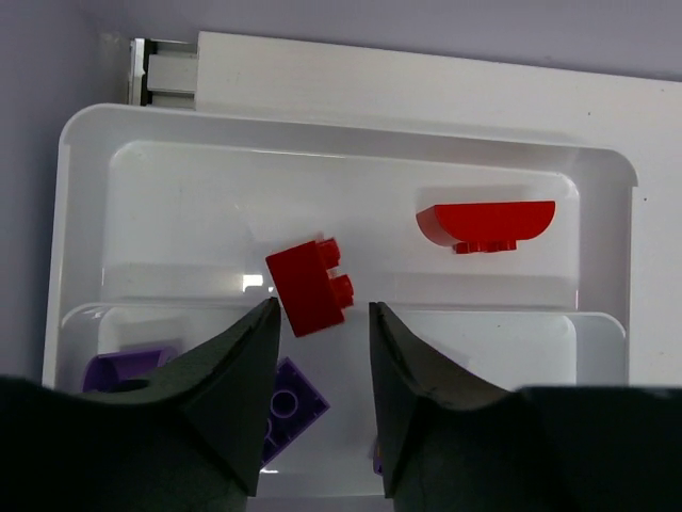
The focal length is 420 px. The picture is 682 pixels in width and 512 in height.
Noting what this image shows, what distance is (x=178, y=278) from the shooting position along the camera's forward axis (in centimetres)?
21.4

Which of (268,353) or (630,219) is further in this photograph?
(630,219)

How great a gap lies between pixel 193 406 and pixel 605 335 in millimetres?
219

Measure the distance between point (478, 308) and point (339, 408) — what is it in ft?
0.31

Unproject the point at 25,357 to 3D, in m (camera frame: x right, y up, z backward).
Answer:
(-0.136, -0.043, -0.178)

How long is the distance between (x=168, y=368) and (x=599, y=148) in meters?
0.22

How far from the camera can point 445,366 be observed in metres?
0.09

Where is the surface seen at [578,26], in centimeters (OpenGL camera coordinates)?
(12.4, 12.1, -21.4)

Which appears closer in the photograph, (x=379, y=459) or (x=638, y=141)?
(x=379, y=459)

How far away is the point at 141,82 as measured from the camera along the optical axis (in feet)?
0.78

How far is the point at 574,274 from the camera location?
0.789 feet

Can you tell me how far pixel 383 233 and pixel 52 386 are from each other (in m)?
0.17

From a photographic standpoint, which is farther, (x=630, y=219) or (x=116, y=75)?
(x=116, y=75)

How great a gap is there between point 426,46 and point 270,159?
112 millimetres

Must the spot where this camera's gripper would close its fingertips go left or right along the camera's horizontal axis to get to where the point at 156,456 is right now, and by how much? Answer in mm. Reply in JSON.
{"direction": "left", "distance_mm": 19}

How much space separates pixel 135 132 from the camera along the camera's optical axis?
0.21m

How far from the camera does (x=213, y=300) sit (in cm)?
21.5

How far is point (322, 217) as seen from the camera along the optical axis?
0.23 m

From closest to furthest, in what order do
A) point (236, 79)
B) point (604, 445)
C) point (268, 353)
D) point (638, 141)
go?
1. point (604, 445)
2. point (268, 353)
3. point (236, 79)
4. point (638, 141)

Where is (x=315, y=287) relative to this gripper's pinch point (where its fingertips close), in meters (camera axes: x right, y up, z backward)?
(-0.004, 0.006, -0.023)

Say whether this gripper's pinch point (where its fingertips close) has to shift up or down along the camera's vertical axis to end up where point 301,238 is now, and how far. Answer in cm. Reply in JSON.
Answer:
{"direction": "up", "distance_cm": 2.8}

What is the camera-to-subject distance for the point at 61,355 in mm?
175

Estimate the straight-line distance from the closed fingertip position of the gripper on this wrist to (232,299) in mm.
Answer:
84

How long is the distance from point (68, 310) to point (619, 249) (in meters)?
0.27

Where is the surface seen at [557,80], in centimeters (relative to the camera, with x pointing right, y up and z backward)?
(13.2, 10.8, -25.0)

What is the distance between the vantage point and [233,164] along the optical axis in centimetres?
22.1

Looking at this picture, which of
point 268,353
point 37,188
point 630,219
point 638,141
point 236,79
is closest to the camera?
point 268,353
